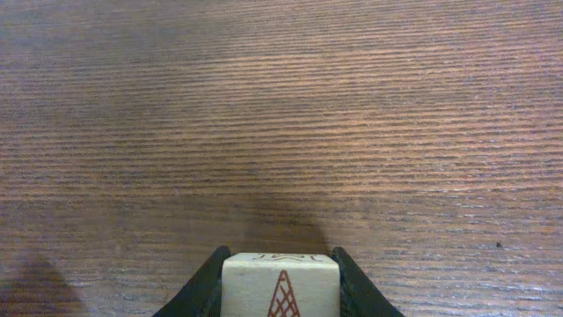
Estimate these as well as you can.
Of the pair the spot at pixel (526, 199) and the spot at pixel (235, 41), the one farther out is the spot at pixel (235, 41).
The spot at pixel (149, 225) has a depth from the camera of 11 cm.
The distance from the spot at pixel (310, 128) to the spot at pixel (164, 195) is 6 cm.
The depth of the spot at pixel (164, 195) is 11 cm.
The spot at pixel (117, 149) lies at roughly 12 cm from the camera.
